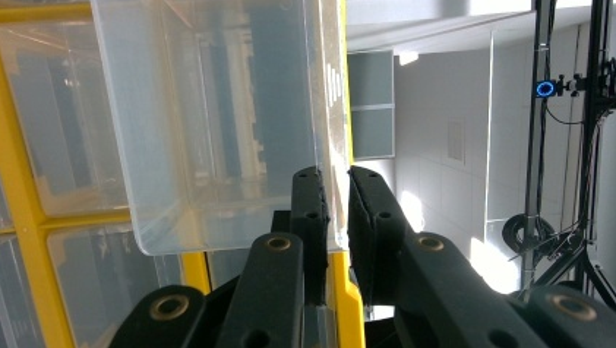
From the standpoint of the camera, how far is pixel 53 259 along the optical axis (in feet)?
0.654

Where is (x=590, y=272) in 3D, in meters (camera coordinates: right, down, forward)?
(1.131, 0.396, 1.266)

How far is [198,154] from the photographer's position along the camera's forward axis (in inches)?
7.36

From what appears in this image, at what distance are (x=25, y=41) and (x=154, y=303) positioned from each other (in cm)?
20.7

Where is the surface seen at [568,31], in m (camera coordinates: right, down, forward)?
(1.283, -0.703, 1.555)

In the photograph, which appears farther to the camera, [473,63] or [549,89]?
[473,63]

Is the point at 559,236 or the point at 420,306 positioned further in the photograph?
the point at 559,236

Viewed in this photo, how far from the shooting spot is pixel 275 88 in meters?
0.175

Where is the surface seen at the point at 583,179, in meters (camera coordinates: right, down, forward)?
(1.094, 0.020, 1.255)

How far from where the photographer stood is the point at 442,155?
2.566 meters

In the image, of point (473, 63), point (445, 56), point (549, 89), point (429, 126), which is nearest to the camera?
point (549, 89)

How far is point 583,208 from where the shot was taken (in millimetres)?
1256

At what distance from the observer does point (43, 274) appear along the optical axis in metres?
0.196

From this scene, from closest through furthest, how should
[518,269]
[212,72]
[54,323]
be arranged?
[212,72], [54,323], [518,269]

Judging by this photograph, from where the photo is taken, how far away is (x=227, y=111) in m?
0.182

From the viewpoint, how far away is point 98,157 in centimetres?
19.4

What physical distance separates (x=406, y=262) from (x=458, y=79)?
8.322 feet

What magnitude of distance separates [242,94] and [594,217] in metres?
1.616

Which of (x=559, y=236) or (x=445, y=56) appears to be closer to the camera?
(x=559, y=236)

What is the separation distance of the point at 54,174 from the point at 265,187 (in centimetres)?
13.1

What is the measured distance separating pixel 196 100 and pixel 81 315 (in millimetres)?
163

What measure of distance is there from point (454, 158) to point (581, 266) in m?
1.248

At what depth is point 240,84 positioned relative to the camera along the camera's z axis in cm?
17.8
